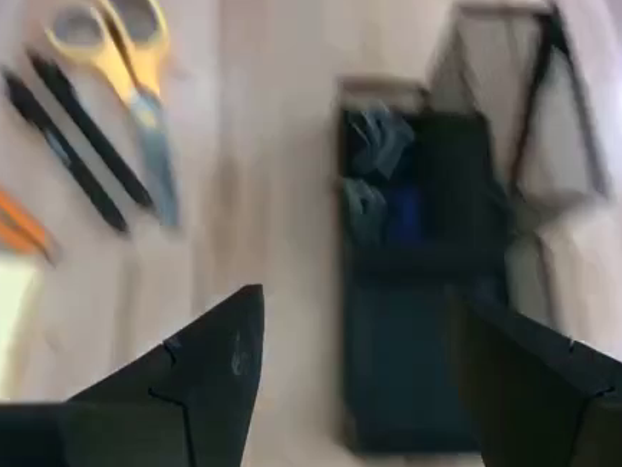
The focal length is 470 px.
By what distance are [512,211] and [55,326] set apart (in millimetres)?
274

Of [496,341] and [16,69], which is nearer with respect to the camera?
[496,341]

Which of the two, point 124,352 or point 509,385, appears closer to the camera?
point 509,385

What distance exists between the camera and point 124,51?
31.5cm

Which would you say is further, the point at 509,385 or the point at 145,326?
the point at 145,326

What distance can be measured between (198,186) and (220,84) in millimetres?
77

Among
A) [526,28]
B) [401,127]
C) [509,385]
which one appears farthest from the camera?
[401,127]

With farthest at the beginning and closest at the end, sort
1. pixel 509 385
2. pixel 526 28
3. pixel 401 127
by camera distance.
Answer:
pixel 401 127
pixel 526 28
pixel 509 385

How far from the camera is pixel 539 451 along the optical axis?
0.070 m

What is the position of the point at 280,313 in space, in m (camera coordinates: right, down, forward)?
(-0.017, 0.046, 0.270)

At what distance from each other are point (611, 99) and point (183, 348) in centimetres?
37.1

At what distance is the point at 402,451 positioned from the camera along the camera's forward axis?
24.7 centimetres

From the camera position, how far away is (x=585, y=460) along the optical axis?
0.197ft

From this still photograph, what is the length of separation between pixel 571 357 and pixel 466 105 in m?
0.252

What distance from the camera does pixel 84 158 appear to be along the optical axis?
0.293 m

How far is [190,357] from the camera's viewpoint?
2.77 inches

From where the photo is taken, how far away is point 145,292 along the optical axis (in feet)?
0.883

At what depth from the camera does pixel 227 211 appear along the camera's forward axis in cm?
28.9

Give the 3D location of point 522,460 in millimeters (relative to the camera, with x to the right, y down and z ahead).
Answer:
(34, 37, 75)

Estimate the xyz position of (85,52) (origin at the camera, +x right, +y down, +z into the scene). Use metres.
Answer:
(-0.153, -0.123, 0.318)

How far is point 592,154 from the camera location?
0.665ft

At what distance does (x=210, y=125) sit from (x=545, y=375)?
0.902ft

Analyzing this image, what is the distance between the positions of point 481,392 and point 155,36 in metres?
0.320
